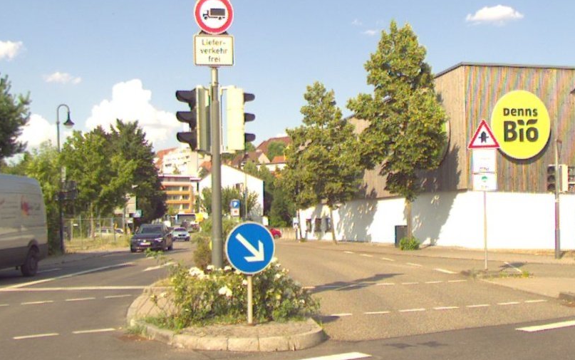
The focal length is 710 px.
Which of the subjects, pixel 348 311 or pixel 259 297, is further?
pixel 348 311

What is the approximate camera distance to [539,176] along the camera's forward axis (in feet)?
106

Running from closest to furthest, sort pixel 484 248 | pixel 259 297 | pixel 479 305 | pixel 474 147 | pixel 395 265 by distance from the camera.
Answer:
pixel 259 297, pixel 479 305, pixel 474 147, pixel 395 265, pixel 484 248

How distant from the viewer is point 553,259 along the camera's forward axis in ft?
80.1

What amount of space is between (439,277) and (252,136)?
319 inches

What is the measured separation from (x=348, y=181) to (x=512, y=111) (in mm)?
11861

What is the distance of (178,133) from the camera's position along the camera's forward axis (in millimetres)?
10323

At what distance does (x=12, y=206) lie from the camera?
17.8 metres

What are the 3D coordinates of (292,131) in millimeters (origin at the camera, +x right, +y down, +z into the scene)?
(331, -2788, 43014)

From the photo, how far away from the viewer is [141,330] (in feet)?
28.3

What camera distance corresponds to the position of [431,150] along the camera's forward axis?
30.8 m

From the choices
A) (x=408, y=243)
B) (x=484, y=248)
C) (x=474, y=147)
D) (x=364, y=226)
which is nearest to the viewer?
(x=474, y=147)

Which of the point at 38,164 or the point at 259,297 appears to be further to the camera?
the point at 38,164

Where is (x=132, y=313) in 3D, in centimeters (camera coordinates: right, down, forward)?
(-227, 188, 1029)

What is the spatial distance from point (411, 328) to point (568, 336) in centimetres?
192

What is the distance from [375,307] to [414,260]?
12395 mm

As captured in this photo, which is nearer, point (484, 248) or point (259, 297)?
point (259, 297)

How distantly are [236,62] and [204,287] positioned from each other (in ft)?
11.8

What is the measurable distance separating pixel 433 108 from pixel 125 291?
18885 millimetres

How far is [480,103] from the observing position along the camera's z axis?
31787 mm

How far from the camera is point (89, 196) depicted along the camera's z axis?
6170 centimetres

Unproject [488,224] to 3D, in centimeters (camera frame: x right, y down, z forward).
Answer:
(906, 194, 3179)

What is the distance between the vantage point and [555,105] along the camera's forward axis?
3267 cm
